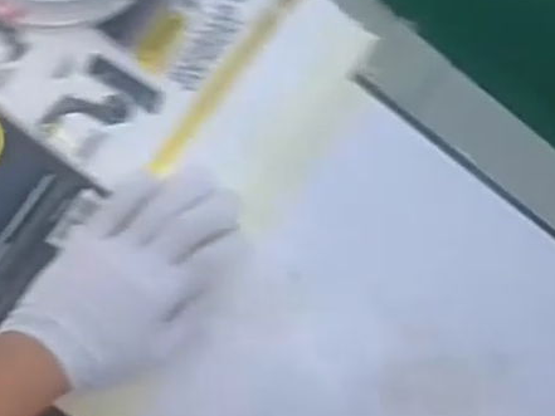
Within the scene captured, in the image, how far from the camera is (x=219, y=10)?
1.957ft

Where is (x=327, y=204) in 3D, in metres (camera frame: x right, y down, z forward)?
(0.032, -0.001, 0.625)

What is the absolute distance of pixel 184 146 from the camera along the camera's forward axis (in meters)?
0.594

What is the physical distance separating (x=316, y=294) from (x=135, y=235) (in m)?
0.141

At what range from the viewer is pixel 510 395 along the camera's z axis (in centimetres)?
65.9

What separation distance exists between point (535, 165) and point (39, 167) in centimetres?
33.1

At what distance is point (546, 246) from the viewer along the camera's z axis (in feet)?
2.146

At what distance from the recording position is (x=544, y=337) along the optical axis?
661mm

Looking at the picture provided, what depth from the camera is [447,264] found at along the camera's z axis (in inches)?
25.68

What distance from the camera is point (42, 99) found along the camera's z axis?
1.885 feet

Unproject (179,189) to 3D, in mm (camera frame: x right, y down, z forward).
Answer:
(-65, -12, 589)

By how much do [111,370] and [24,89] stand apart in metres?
0.190

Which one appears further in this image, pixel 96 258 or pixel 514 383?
pixel 514 383

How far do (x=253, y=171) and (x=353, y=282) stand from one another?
0.109 m

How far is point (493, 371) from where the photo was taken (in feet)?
2.160

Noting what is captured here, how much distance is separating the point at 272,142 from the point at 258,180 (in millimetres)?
26

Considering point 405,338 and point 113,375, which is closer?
point 113,375

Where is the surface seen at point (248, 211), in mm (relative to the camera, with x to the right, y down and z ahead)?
(-21, 3, 607)

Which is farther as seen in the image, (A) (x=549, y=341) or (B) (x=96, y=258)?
(A) (x=549, y=341)

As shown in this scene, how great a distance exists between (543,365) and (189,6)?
1.153 feet

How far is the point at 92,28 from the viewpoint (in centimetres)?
58.0
